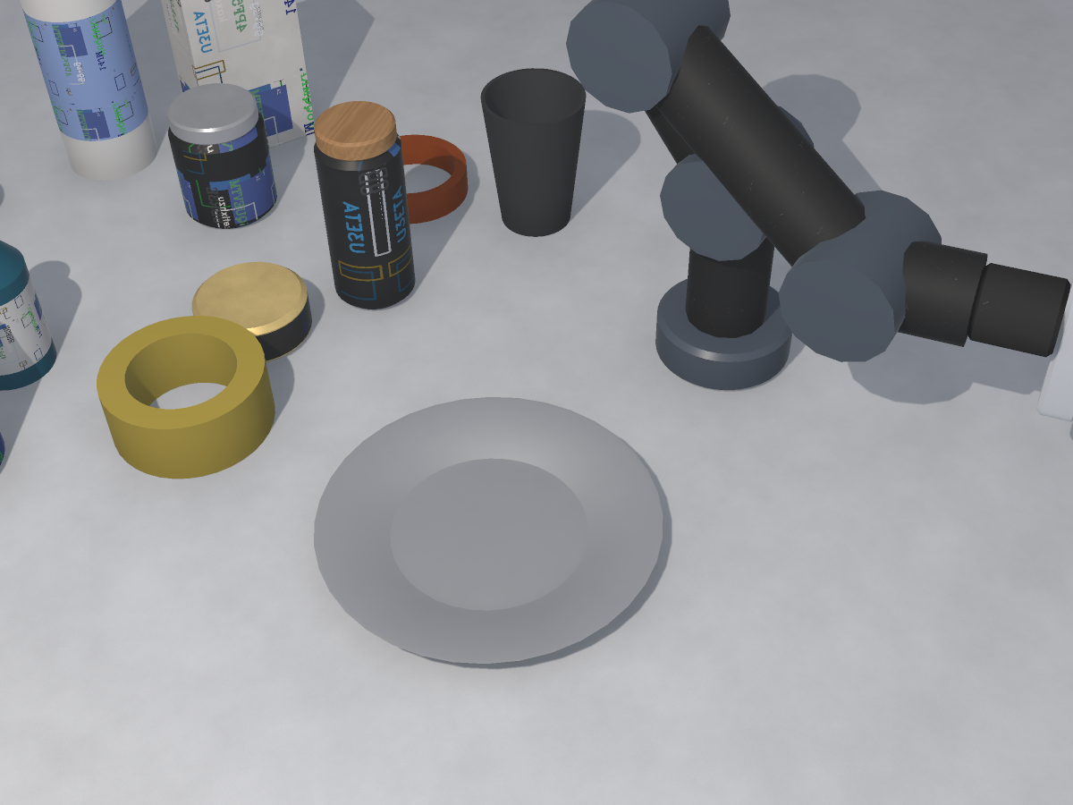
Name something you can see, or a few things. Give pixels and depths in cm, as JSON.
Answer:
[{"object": "can", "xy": [259, 304], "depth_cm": 101.8}]

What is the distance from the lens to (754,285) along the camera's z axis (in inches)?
37.54

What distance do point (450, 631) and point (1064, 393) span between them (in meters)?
0.40

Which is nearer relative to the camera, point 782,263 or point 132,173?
point 782,263

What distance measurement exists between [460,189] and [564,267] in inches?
4.81

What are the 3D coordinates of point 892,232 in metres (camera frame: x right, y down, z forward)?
(0.215, -0.103, 0.840)

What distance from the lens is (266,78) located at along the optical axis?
1.18 metres

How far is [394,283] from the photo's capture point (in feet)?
3.44

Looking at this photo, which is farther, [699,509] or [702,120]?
[699,509]

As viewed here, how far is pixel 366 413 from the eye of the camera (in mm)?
985

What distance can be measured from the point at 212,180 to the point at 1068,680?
72.1 cm

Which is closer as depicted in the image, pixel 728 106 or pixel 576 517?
pixel 728 106

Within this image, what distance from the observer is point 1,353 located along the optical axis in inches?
38.78

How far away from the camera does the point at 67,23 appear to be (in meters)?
1.09

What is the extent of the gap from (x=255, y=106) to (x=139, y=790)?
0.55 m

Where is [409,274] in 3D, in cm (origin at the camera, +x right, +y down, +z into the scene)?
(-9.7, -9.8, 105.8)

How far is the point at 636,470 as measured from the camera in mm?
920

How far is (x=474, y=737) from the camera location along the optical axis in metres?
0.80
